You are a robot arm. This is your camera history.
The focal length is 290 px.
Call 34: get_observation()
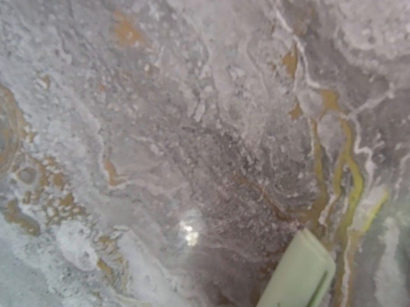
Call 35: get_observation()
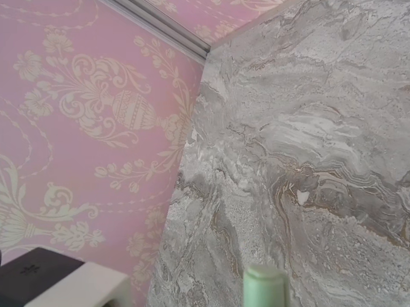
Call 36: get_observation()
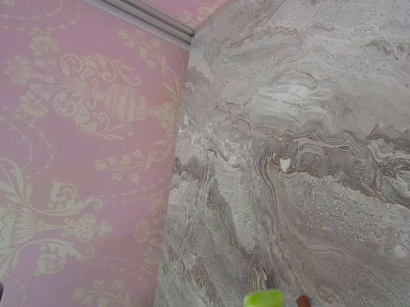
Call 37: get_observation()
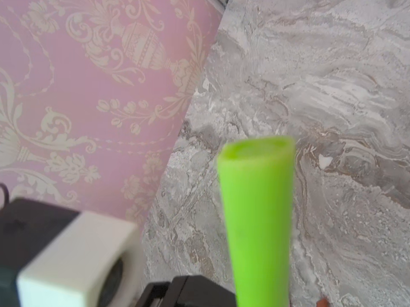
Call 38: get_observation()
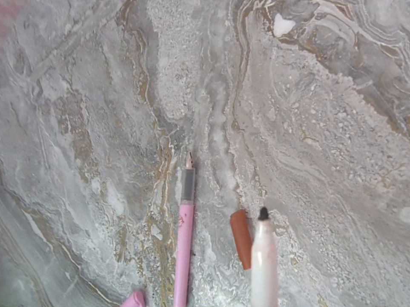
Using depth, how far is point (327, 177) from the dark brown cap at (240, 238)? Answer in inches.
3.2
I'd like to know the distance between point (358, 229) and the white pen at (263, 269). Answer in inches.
5.2
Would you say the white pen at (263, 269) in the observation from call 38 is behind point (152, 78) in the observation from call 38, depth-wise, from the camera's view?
No.
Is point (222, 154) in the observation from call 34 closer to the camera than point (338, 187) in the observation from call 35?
Yes.
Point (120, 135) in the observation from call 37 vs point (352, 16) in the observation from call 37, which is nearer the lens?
point (352, 16) in the observation from call 37
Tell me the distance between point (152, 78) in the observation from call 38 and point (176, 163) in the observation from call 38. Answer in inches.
3.7
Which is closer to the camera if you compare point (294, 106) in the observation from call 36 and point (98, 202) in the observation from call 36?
point (294, 106) in the observation from call 36
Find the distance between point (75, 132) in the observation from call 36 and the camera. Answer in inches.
27.0
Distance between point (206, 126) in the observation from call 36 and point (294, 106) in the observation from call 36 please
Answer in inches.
9.8
